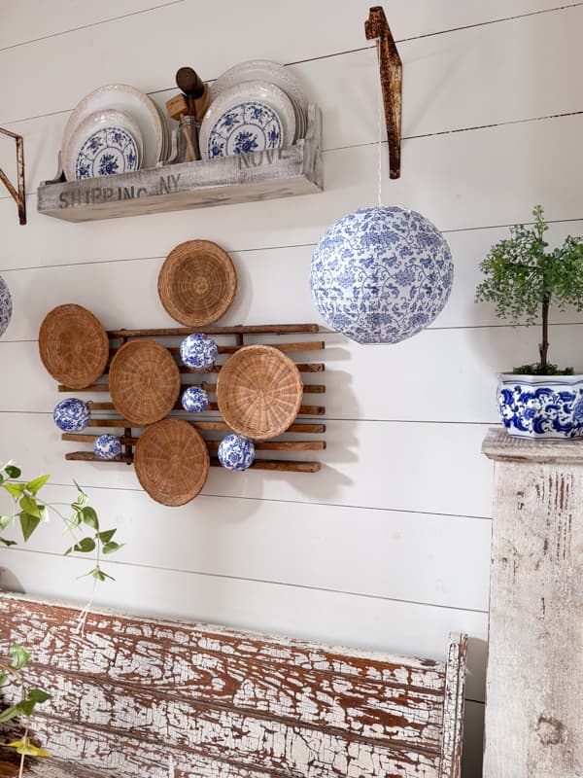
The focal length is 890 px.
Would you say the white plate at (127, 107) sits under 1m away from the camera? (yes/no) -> no
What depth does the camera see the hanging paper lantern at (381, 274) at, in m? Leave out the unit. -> 1.789
